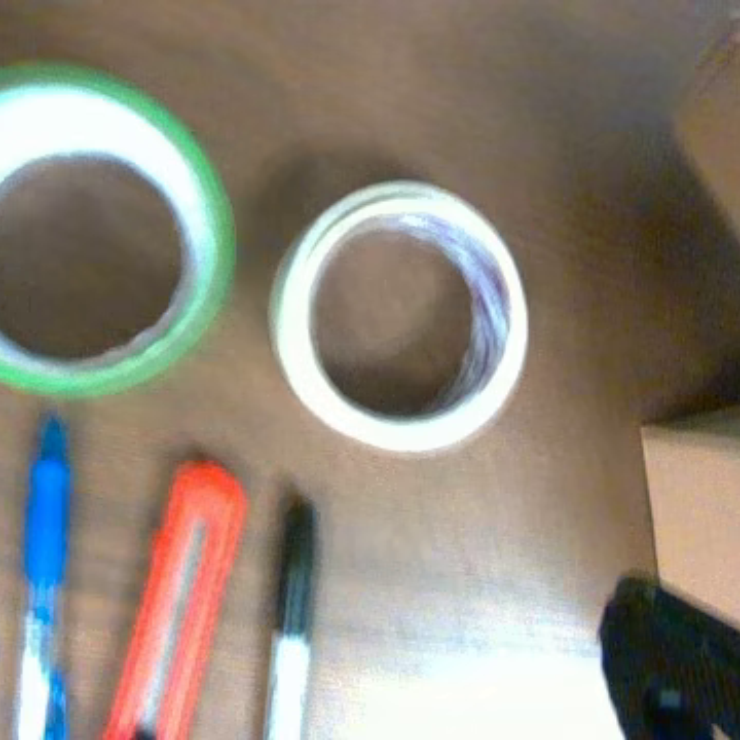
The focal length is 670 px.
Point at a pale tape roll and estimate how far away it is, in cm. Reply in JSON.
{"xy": [412, 208], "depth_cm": 24.9}
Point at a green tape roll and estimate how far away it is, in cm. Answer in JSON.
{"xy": [27, 114], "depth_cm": 20.0}
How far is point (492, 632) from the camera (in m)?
0.276
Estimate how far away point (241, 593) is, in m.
0.251
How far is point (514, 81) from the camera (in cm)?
27.7
